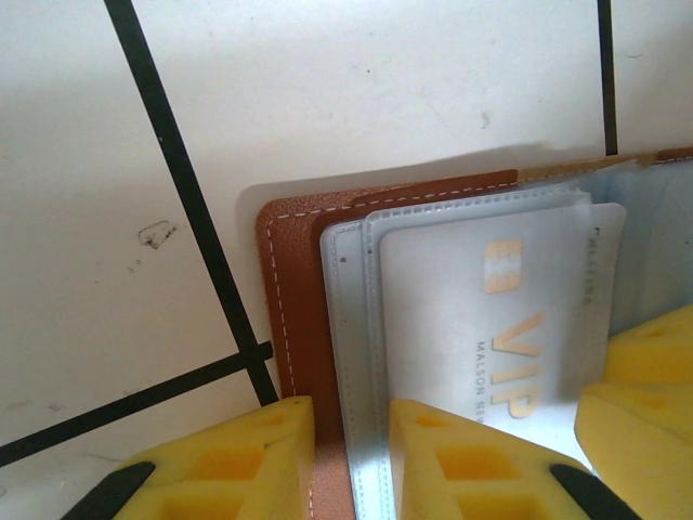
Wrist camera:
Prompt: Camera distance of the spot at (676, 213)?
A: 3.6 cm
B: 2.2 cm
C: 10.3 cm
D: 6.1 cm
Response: C

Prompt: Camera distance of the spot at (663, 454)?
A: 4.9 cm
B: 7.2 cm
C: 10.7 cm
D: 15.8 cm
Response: B

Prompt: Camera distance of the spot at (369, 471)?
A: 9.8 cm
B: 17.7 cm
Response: A

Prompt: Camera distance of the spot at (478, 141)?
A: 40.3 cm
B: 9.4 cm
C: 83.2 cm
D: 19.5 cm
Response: B

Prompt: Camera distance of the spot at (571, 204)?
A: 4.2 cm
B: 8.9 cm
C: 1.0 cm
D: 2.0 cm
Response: B

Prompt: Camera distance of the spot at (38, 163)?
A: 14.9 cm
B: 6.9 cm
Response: B

